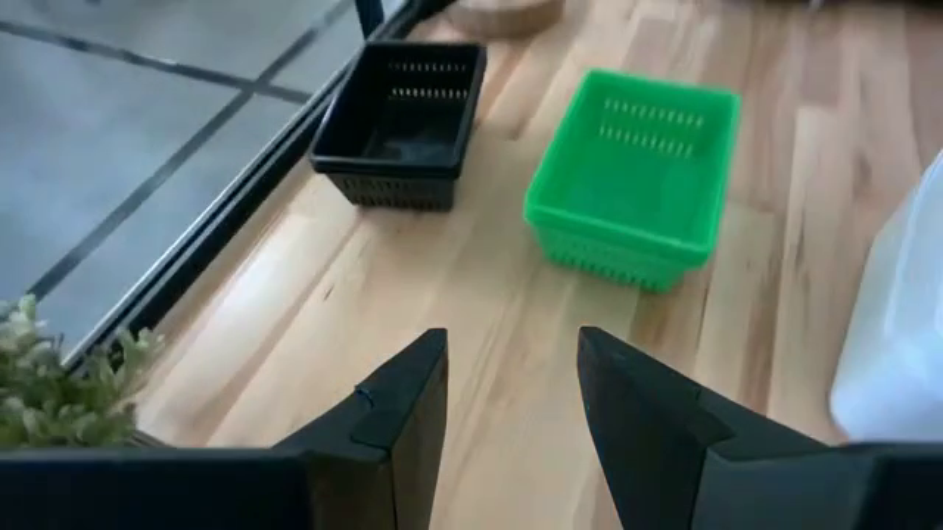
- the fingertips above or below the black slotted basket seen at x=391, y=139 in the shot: Below.
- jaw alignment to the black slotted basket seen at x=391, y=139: 9 cm left, then 2 cm up.
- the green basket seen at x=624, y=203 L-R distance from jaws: 11 cm right.
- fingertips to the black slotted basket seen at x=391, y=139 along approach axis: 35 cm.
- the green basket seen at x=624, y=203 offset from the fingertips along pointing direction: 27 cm.
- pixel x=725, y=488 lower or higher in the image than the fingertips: Lower.
